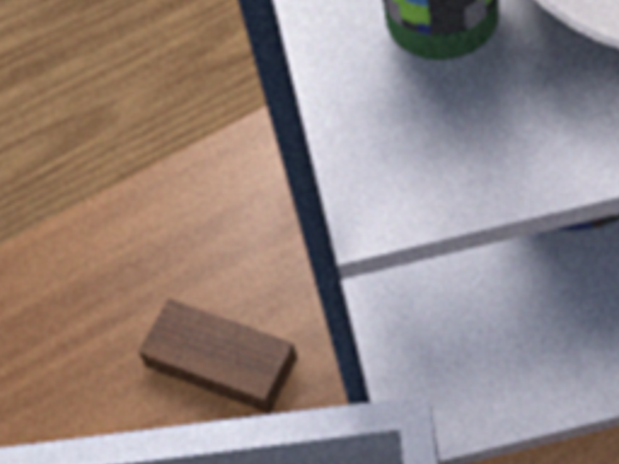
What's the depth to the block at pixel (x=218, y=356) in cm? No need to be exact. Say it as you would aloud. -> seventy-one centimetres
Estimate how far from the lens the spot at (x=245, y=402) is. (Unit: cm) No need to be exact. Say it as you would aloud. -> seventy-one centimetres
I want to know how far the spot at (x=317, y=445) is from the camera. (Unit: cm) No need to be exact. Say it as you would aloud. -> fifty-eight centimetres
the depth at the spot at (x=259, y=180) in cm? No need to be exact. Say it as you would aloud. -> seventy-eight centimetres
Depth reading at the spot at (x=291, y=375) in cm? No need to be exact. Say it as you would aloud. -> seventy-two centimetres
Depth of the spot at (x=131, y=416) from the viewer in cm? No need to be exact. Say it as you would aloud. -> seventy-two centimetres
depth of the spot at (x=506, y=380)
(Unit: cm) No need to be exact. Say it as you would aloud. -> sixty-nine centimetres
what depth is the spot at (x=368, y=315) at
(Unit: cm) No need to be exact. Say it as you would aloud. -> seventy-two centimetres
